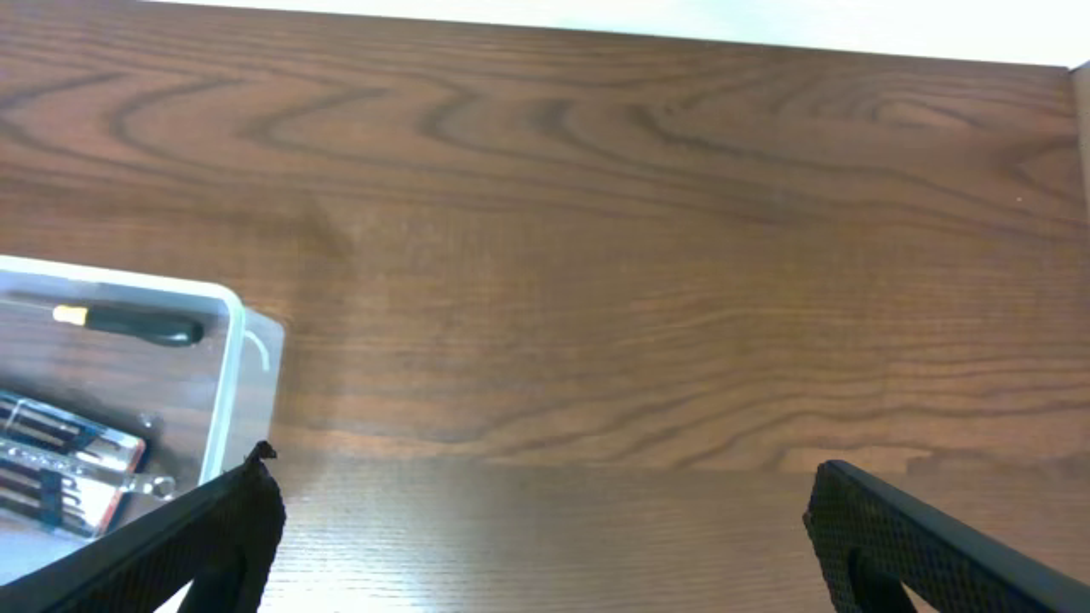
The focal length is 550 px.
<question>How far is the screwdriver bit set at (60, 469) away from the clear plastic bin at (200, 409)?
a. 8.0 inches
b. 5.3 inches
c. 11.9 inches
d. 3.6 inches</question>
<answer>d</answer>
